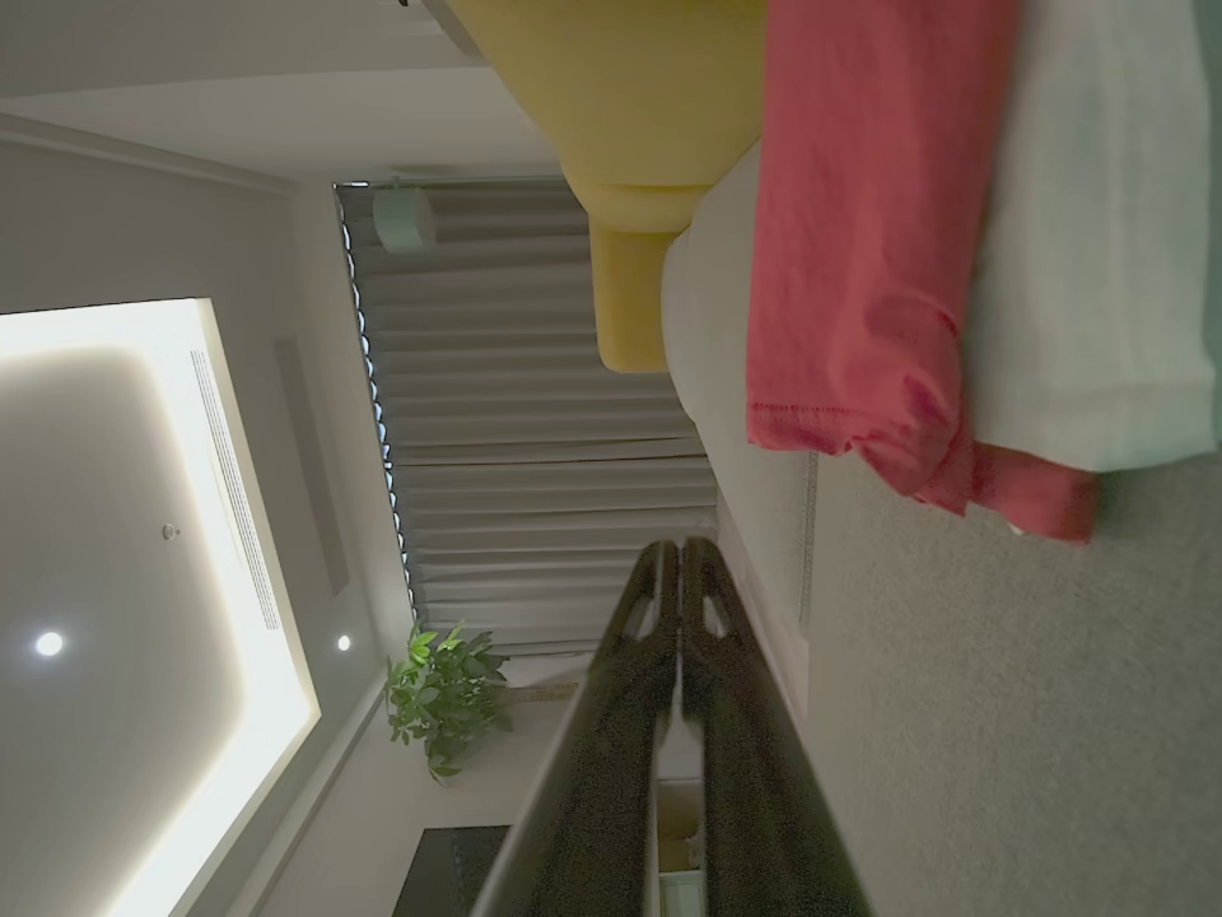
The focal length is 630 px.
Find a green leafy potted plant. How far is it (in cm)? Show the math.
Pixel: (446, 693)
Edges: (441, 636), (455, 774)
Span in the image = √((455 - 441)² + (774 - 636)²) = 139 px
Real span ≈ 75.2 cm
Depth = focal length · real span / span in the image = 630 · 75.2 / 139 = 340.8 cm
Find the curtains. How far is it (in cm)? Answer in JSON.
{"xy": [519, 420], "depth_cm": 375.6}
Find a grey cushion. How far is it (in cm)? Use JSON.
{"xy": [1133, 699], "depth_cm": 14.3}
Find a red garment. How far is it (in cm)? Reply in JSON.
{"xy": [864, 255], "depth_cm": 16.3}
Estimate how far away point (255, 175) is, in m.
2.867
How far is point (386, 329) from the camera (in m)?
3.551
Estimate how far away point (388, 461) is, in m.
3.809
